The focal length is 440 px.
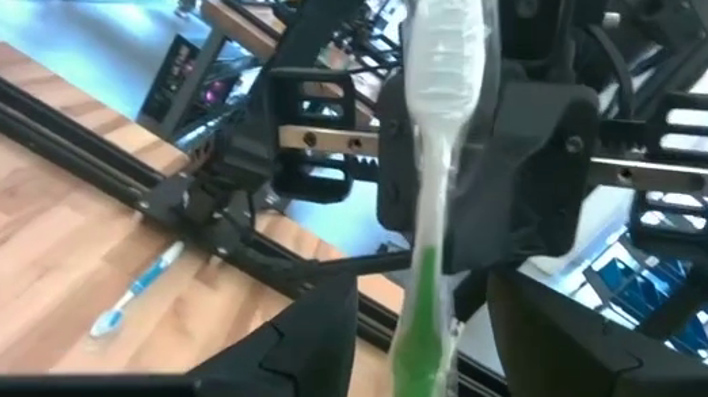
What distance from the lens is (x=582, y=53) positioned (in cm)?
20.2

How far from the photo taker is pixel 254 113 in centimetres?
51.4

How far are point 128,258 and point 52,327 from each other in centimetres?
11.6

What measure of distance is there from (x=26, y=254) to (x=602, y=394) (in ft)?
1.692

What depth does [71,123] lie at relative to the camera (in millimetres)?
607

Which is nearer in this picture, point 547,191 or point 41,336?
point 547,191

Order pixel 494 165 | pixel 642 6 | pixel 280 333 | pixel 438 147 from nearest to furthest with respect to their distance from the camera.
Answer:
1. pixel 280 333
2. pixel 438 147
3. pixel 494 165
4. pixel 642 6

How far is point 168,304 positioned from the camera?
1.593ft

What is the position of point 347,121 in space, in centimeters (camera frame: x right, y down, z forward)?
(-0.2, -3.3, 18.8)

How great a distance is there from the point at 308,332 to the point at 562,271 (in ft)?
16.589

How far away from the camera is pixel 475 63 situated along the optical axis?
9.6cm

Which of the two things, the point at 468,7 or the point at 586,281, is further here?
the point at 586,281

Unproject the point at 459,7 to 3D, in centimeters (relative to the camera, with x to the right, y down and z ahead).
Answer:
(2.4, -4.3, 9.7)

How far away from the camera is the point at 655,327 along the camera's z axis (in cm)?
55.4

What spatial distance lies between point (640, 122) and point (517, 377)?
11.0cm

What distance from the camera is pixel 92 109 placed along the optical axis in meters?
0.693

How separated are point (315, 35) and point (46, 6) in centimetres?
307.9

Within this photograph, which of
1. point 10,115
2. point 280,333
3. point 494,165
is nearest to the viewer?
point 280,333

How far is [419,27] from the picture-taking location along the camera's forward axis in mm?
99

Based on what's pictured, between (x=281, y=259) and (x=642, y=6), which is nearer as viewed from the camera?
(x=642, y=6)

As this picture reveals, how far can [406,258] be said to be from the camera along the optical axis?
56.4cm

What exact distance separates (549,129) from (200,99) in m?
2.009

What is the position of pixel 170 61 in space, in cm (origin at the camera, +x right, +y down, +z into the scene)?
(-92.2, -69.1, 229.0)
